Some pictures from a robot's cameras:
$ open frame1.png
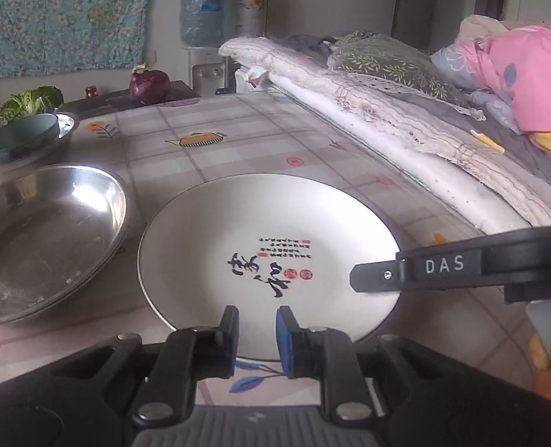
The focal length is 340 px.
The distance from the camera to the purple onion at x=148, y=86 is 63.5 centimeters.
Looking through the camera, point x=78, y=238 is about 25.8 centimeters away.
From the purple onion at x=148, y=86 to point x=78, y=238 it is 49.5 centimeters.
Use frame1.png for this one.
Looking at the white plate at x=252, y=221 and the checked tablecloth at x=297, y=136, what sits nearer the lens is the white plate.
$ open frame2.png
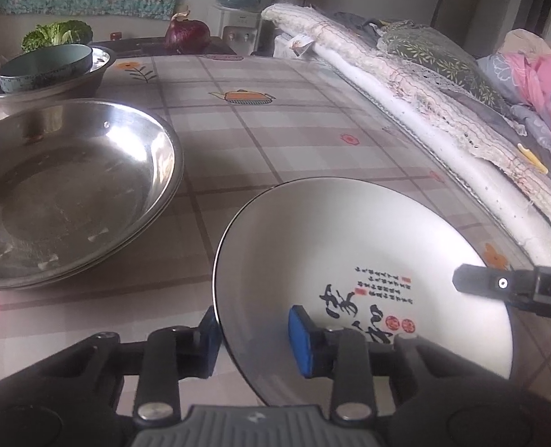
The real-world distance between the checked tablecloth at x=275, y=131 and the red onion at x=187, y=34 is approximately 40.6 centimeters.
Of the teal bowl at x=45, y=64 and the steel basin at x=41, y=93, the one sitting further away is the teal bowl.
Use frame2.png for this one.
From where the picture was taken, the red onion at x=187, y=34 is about 57.3 centimeters away.
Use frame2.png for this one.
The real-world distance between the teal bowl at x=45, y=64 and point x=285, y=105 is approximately 30.6 centimeters.
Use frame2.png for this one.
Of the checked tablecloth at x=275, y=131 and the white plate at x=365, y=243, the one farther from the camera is the checked tablecloth.
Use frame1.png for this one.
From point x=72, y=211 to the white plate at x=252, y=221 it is 17.5 centimeters.
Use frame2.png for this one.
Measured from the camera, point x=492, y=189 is 33.5 centimeters away.
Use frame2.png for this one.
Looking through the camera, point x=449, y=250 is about 20.1 centimeters away.
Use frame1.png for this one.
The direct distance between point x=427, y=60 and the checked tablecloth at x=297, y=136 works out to 49.5 centimeters.
